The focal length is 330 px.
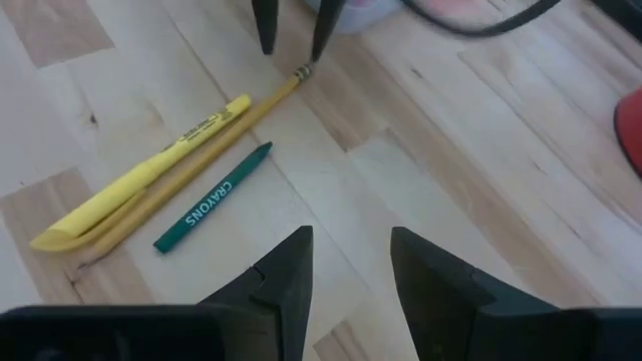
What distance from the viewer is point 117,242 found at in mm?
166

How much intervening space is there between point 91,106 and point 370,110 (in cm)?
18.1

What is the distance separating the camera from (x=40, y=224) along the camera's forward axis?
0.163 m

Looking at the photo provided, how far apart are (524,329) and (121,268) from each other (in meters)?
0.175

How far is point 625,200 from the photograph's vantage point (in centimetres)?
26.0

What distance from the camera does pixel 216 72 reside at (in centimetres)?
22.6

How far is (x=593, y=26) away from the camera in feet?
1.197

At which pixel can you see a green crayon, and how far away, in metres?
(209, 203), 0.184 metres

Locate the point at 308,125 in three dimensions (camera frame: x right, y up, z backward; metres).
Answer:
(-0.009, 0.039, -0.223)

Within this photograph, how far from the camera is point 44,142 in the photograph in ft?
0.591

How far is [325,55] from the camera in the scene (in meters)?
0.255

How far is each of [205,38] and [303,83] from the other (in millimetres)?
79

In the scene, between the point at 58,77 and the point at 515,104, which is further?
the point at 515,104

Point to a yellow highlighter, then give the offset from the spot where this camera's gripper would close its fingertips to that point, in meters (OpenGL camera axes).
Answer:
[141,178], offset (-0.109, 0.021, -0.070)

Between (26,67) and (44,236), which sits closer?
(44,236)

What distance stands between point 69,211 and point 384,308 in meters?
0.176

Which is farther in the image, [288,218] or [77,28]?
[77,28]

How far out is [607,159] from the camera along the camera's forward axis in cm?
27.5

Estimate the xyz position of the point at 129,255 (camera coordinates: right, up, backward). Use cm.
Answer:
(-9.8, -3.7, -16.6)
